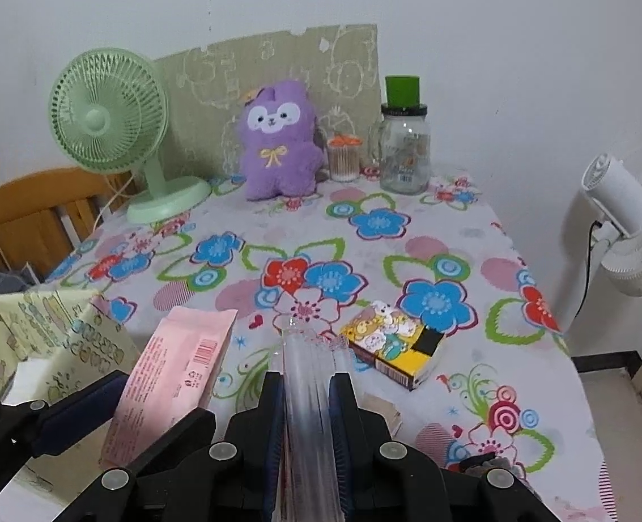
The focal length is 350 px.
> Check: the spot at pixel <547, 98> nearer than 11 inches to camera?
nope
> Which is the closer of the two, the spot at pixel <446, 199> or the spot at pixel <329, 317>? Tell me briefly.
Closer: the spot at pixel <329, 317>
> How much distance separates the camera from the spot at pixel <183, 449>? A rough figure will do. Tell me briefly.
About 4 inches from the camera.
